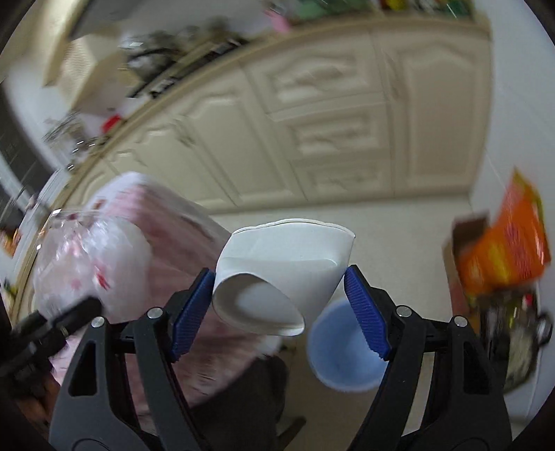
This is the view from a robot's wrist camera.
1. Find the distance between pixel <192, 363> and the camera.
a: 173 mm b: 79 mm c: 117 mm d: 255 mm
d
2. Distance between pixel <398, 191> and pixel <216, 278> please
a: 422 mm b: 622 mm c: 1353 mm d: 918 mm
d
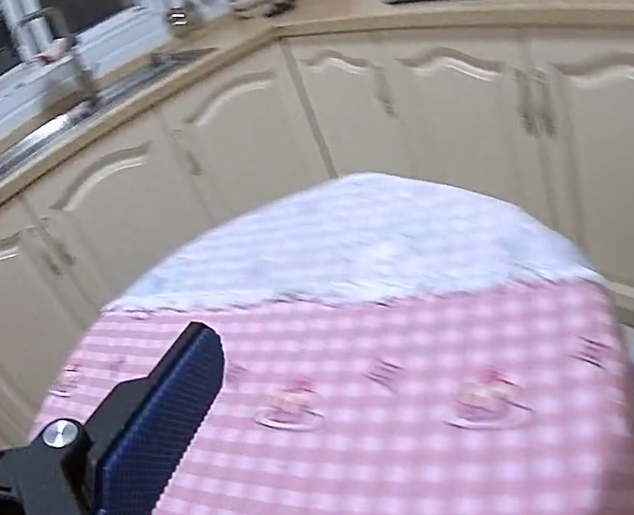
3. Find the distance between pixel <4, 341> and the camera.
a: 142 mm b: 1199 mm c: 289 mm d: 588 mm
b
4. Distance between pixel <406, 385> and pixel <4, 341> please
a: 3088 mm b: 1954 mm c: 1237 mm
c
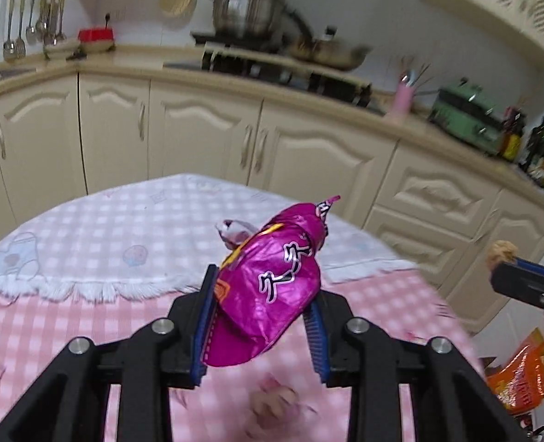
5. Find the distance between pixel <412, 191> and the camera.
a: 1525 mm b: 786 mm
b
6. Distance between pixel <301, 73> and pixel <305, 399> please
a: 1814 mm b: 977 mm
b
